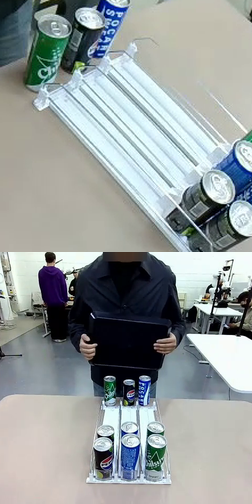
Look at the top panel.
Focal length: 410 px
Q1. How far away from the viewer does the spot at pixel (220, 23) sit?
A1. Around 1038 mm

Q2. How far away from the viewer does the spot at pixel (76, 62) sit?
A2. Around 723 mm

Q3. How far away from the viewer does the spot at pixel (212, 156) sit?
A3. Around 742 mm

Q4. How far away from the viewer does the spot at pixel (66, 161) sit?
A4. Around 629 mm

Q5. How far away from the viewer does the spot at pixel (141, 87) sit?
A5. Around 776 mm

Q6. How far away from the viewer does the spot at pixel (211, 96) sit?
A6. Around 850 mm

